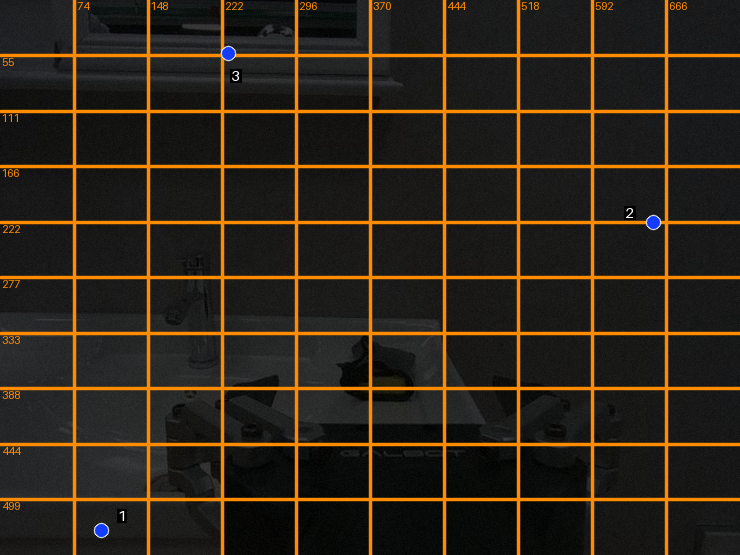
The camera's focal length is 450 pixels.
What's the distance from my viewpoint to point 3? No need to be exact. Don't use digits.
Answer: twenty-five inches
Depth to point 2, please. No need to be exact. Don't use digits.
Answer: thirty-two inches
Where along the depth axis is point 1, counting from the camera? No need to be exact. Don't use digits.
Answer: fourteen inches
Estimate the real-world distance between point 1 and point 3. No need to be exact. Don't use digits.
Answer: twenty-three inches
